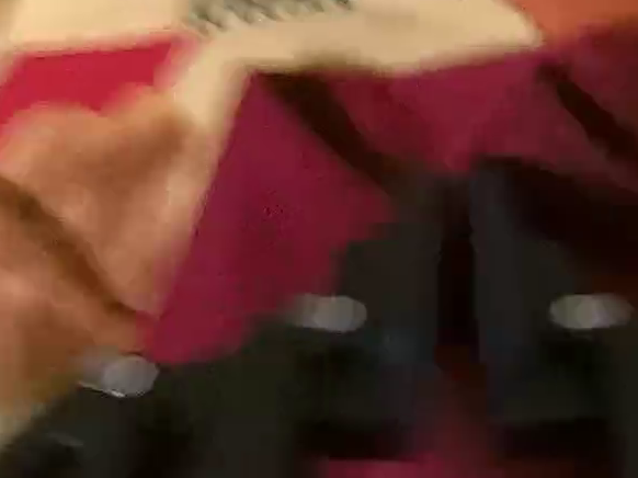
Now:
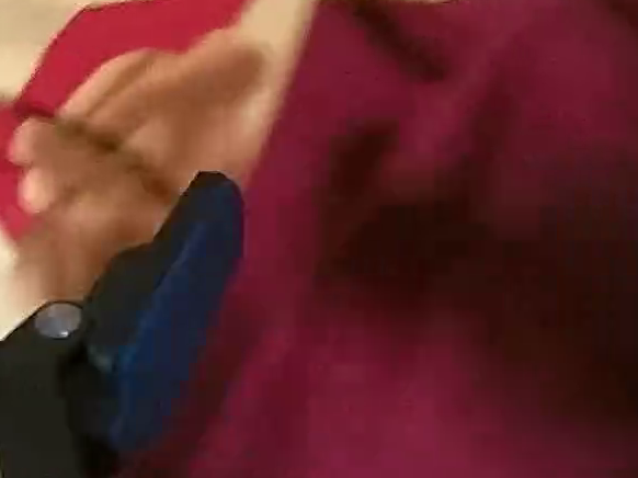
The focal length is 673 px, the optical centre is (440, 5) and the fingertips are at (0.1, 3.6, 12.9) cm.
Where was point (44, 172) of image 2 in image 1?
out of view
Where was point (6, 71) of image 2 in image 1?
out of view
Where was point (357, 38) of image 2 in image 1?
[288, 118]
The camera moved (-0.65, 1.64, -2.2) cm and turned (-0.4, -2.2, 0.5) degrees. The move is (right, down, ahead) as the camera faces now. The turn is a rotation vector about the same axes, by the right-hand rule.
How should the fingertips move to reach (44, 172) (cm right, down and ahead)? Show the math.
Match in image 1: out of view, so can't triangulate
Estimated depth ≈ 19.8 cm
Right of the camera ≈ -13.7 cm
Down from the camera ≈ 5.8 cm
From the fingertips = (right, down, depth) - fingertips = (-13.7, 5.8, 19.8) - (0.1, 3.6, 12.9) = (-13.8, 2.2, 6.9) cm
Between the fingers? no
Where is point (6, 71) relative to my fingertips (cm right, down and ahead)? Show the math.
Match in image 1: out of view, so can't triangulate
Estimated depth ≈ 22.7 cm
Right of the camera ≈ -17.3 cm
Down from the camera ≈ 2.6 cm
From the fingertips = (right, down, depth) - fingertips = (-17.3, 2.6, 22.7) - (0.1, 3.6, 12.9) = (-17.4, -1.0, 9.8) cm
Between the fingers? no
